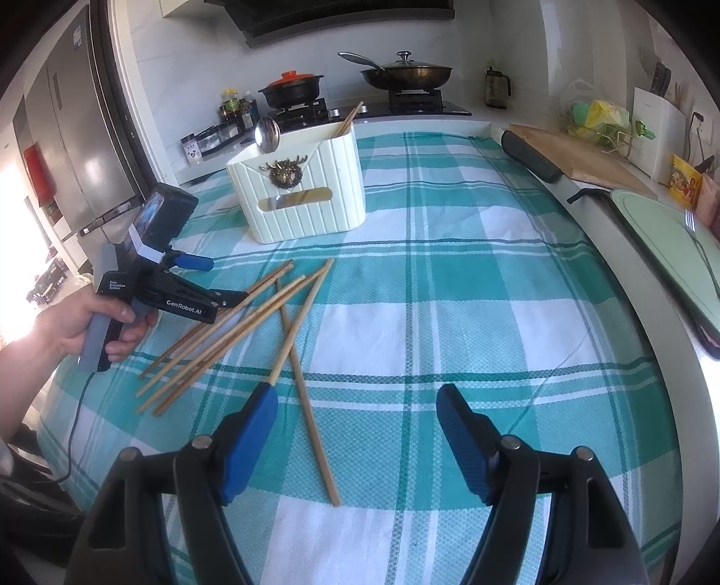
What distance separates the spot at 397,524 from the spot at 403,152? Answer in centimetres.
Roughly 64.7 cm.

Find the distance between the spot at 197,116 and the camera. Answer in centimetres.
Roughly 77.6 cm.

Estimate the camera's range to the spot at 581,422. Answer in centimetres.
Roughly 14.2 cm.

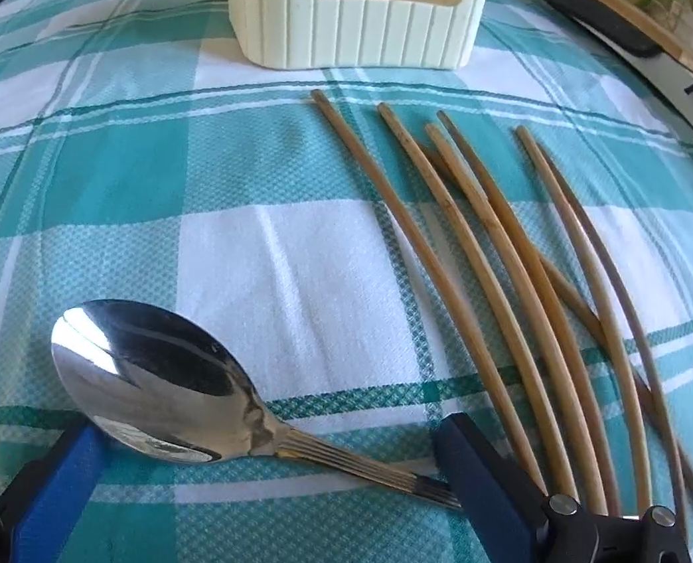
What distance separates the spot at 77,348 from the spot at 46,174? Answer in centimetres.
Roughly 11.4 cm.

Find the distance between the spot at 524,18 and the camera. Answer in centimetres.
Roughly 38.3 cm.

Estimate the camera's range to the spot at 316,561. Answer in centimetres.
Roughly 8.8 cm.

